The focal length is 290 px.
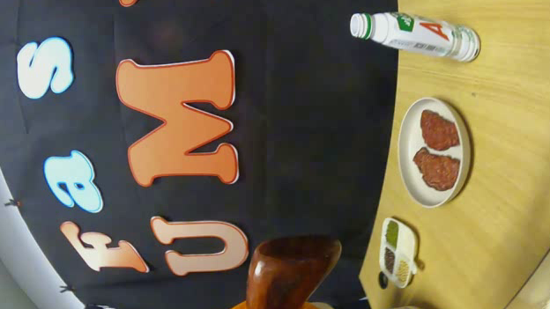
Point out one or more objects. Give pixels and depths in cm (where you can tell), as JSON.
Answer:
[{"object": "wooden table", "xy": [540, 116]}, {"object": "small divided dish", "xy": [397, 253], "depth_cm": 58.6}, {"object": "wooden spoon", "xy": [286, 275], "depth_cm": 8.0}, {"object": "lying-looking bottle", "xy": [417, 35], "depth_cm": 29.9}]

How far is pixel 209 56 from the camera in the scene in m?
0.59

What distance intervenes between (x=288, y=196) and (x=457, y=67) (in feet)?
1.82

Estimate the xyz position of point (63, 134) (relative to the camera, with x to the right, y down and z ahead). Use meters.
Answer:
(-0.581, -0.077, 0.616)

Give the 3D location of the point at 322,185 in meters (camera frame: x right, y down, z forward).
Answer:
(0.130, 0.095, 0.761)

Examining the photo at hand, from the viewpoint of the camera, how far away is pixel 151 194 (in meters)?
0.71

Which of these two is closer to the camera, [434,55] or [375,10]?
[434,55]

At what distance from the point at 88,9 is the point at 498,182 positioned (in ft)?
3.03

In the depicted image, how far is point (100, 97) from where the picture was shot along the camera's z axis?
597mm

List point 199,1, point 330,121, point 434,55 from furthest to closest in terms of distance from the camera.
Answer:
1. point 330,121
2. point 199,1
3. point 434,55

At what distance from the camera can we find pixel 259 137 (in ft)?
2.24

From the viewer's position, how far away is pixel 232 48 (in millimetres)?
588

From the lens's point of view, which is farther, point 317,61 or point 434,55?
point 317,61

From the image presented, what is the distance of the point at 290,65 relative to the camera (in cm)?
61.8

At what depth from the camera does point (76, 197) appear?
68.6cm

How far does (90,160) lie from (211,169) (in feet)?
1.15

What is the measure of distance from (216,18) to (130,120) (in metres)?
0.34

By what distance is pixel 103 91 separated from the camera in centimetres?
59.3
